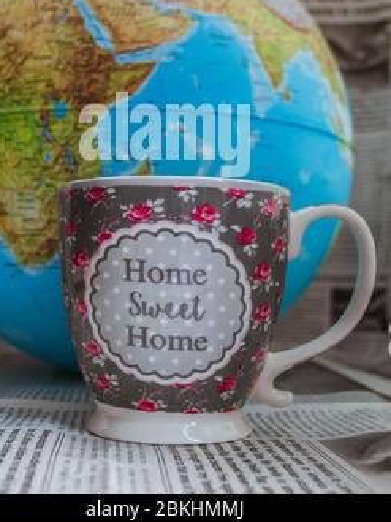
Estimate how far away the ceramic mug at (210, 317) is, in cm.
42.5
